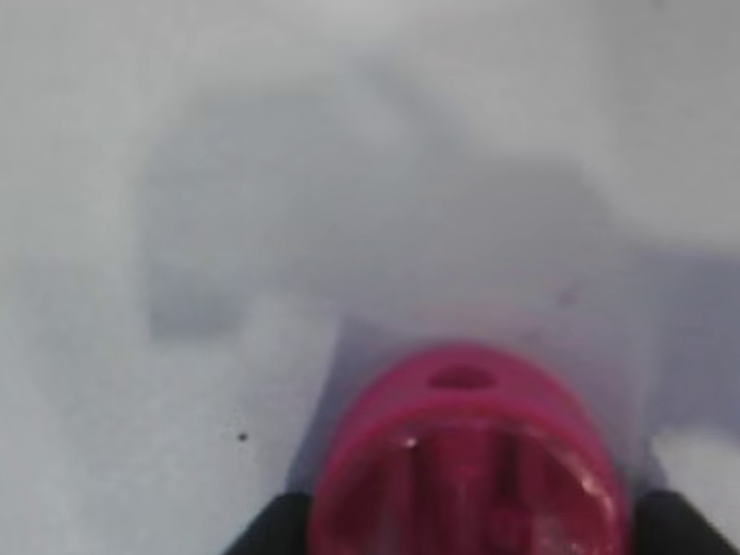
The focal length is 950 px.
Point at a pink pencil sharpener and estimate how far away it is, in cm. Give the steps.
Location: (469, 525)
Edge pixels: (311, 524), (627, 524)
Apparent size = 627 - 311 = 316 px
Physical size ≈ 3.5 cm
Distance = focal length * physical size / apparent size = 950 * 3.5 / 316 = 10.5 cm
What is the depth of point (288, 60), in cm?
10.5
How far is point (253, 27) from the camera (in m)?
0.10
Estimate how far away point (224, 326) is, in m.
0.11
